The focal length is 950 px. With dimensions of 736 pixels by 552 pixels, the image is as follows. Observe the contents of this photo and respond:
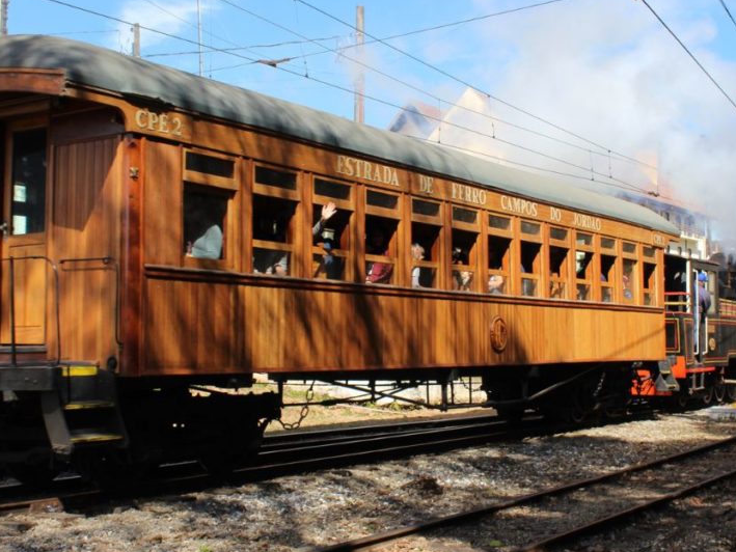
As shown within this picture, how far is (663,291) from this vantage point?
1612cm

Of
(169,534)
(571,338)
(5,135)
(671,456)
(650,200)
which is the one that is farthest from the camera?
(650,200)

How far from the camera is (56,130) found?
309 inches

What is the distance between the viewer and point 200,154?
7958 mm

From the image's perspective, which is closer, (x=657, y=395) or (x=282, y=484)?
(x=282, y=484)

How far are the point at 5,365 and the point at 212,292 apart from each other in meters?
1.69

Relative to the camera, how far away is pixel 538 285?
1247cm

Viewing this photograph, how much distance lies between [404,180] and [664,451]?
191 inches

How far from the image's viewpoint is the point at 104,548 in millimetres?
6267

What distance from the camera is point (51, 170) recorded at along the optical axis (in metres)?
7.88

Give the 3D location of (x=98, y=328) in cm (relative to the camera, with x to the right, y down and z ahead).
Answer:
(-209, 41, 740)

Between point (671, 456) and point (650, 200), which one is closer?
point (671, 456)

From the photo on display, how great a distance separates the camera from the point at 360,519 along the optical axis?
24.6 ft

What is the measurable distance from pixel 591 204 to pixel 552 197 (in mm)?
1317

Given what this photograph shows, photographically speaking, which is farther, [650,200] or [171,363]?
[650,200]

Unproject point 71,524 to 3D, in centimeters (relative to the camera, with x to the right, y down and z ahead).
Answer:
(-214, 179, 690)

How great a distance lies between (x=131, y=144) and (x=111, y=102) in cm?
35

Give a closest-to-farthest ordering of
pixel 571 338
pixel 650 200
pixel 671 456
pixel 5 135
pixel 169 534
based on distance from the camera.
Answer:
1. pixel 169 534
2. pixel 5 135
3. pixel 671 456
4. pixel 571 338
5. pixel 650 200

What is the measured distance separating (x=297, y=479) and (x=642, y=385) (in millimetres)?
9263

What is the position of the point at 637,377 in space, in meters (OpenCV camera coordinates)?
(4.57, 1.71, 15.94)

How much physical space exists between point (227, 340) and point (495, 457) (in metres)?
4.12

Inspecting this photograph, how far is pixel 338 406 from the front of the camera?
18170mm

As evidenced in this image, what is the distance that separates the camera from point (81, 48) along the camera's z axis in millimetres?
7457
